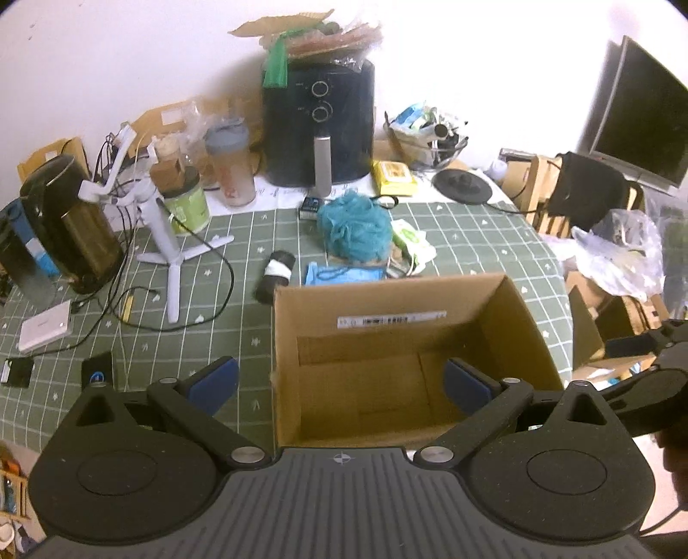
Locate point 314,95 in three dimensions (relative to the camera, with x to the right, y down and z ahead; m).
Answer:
(-0.051, -0.361, 0.526)

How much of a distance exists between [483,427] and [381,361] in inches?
14.75

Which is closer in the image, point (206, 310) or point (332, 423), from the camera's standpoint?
point (332, 423)

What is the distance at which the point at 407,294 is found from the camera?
334 millimetres

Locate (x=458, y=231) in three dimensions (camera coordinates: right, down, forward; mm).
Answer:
(244, -116, 632)

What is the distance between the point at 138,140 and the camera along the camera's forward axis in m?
0.807

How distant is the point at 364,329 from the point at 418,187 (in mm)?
490

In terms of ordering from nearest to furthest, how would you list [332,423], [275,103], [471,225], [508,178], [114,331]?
[332,423]
[114,331]
[275,103]
[471,225]
[508,178]

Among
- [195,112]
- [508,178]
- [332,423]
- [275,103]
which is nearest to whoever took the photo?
[332,423]

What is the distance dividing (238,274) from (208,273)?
0.059 m

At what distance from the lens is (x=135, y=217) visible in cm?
65.0

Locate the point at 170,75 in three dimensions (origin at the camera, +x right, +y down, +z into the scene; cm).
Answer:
(-53.3, -66.2, 72.9)

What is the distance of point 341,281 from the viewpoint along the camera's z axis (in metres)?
0.515

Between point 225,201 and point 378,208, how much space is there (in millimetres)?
349

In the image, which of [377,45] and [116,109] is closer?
[377,45]

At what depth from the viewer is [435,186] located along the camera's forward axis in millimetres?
734

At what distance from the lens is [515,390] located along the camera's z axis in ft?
0.279

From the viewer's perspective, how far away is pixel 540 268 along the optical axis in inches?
22.53

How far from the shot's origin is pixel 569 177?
0.632 metres

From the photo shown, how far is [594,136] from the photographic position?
86.2cm

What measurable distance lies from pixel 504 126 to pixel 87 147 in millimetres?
1564

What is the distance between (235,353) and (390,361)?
22.5 cm

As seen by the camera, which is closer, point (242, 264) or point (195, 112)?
point (242, 264)
